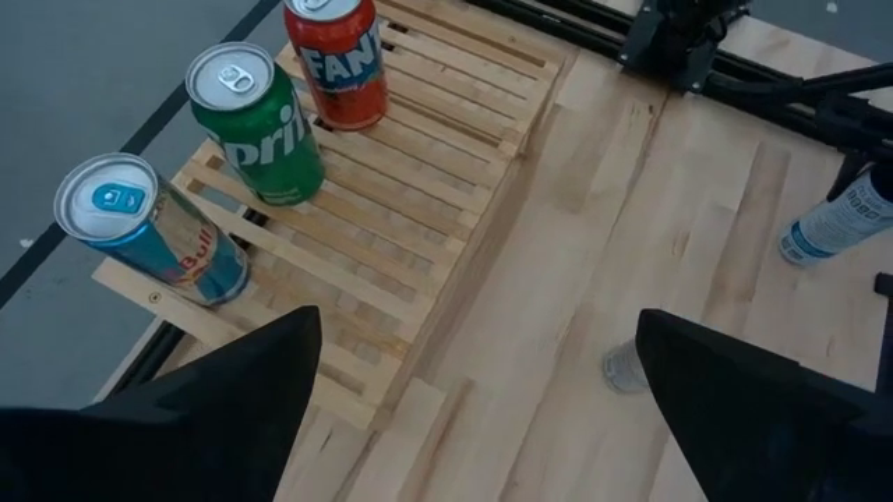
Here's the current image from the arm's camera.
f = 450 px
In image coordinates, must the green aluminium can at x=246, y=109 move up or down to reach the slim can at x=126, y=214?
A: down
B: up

A

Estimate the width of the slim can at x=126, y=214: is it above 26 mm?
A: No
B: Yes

B

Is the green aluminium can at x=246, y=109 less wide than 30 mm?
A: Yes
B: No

B

